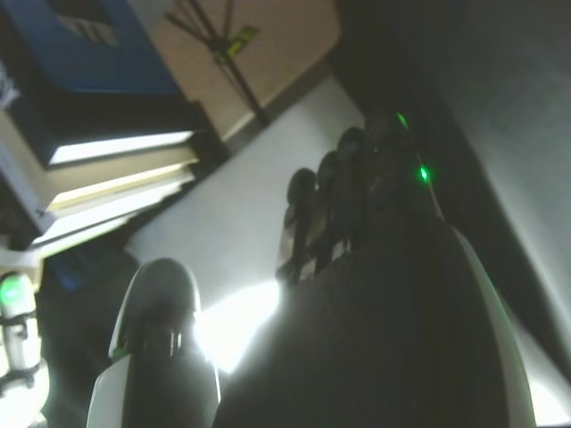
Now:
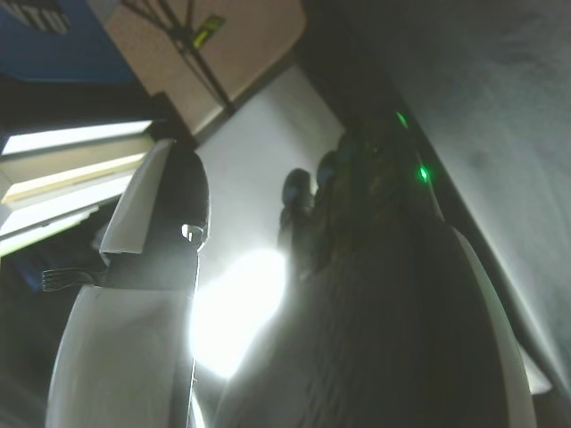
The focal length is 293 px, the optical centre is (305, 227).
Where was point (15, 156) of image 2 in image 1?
[63, 165]
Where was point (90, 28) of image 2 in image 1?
[137, 41]
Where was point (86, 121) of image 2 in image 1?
[130, 132]
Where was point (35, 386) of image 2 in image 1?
[66, 381]
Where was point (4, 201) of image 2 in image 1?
[49, 209]
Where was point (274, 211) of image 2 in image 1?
hidden
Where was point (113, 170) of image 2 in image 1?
[152, 180]
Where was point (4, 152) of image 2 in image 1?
[52, 162]
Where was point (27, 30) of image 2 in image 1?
[78, 43]
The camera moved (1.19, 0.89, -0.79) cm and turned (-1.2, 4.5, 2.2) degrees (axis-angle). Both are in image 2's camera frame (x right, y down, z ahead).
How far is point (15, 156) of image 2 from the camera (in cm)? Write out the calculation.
Same point in image 1: (63, 165)
Lens distortion: too large to triangulate
Depth by eye: about 21.2 cm
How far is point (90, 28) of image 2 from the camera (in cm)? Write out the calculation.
Same point in image 1: (137, 41)
Lens distortion: small
With the camera's turn undone = (137, 41) rotated by (1.2, -4.5, -2.2) degrees = (94, 30)
Disparity in x = 94 - 90 = 4 px, too small to triangulate
Depth by eye: about 27.7 cm
